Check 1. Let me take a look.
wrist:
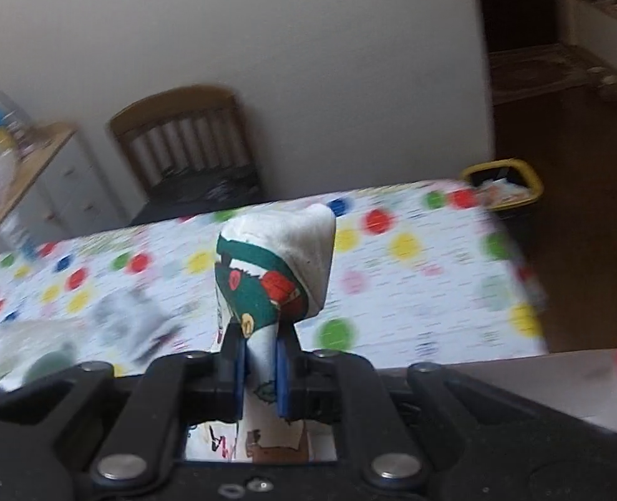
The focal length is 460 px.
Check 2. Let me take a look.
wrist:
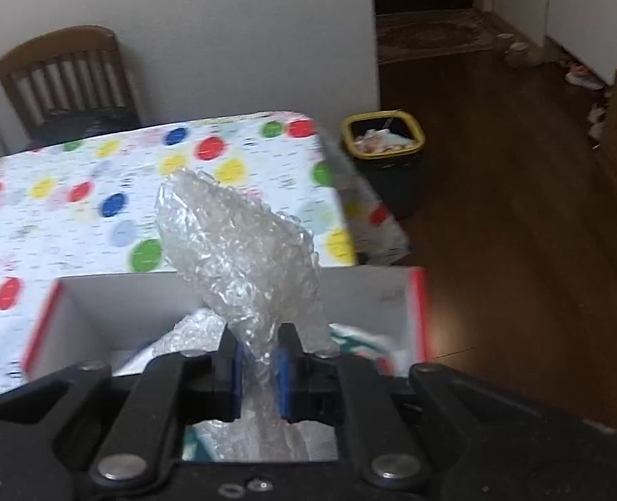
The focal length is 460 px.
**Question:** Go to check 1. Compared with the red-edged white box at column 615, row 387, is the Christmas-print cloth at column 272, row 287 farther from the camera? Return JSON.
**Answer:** {"value": false}

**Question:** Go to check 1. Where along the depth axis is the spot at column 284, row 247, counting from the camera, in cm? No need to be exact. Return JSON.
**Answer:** {"value_cm": 13}

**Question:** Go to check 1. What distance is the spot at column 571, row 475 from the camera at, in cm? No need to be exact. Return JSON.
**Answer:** {"value_cm": 5}

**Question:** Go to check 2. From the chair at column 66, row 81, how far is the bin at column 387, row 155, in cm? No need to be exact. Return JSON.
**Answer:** {"value_cm": 99}

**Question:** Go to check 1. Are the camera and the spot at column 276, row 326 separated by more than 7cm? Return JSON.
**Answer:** {"value": true}

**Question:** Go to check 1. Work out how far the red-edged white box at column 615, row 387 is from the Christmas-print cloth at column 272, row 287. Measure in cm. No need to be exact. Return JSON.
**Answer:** {"value_cm": 32}

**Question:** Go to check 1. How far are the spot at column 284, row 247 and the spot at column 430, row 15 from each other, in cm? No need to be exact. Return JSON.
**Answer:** {"value_cm": 123}

